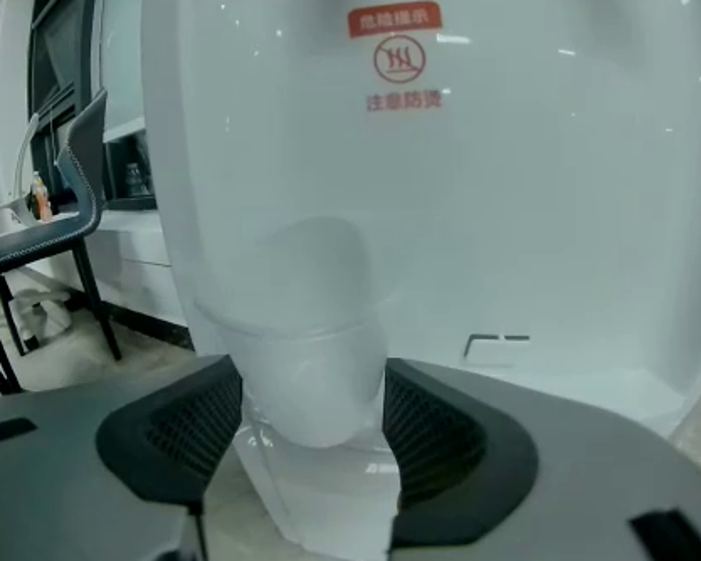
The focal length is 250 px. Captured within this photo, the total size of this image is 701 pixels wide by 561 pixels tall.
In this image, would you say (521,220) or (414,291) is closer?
(521,220)

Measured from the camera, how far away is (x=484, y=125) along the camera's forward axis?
0.246 feet

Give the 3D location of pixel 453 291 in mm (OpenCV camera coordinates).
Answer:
(43, 5, 105)

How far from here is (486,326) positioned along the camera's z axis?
0.11 m

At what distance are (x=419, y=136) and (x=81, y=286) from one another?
127.4 cm

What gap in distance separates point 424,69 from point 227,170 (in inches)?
3.36

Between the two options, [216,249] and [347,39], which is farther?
[216,249]

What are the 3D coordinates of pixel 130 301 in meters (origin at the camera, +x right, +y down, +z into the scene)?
(-0.748, 0.099, 0.690)

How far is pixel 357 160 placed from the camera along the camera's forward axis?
3.44 inches

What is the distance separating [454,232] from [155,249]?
0.73 metres

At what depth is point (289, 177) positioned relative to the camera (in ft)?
0.30

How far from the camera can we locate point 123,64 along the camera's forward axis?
0.61m

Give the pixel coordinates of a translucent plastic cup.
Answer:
(308, 365)

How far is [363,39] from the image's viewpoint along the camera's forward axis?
6.7 cm

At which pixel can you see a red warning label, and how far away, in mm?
(395, 62), 70 mm

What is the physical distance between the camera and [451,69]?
0.07 meters

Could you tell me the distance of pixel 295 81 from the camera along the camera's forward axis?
0.08 metres

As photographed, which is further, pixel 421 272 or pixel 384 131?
pixel 421 272

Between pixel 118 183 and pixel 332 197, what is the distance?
1.60 m
